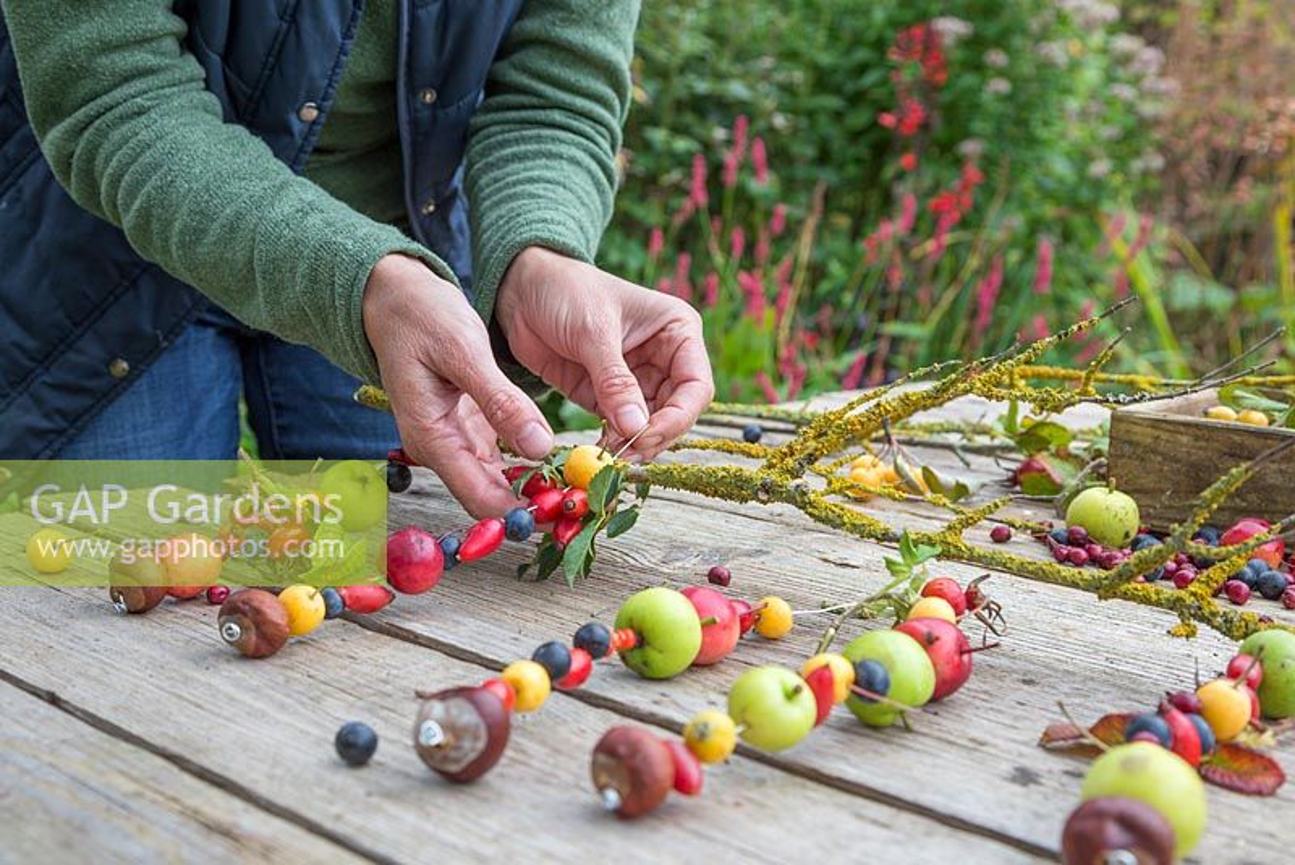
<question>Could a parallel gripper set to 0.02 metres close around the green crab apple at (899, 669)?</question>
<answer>nope</answer>
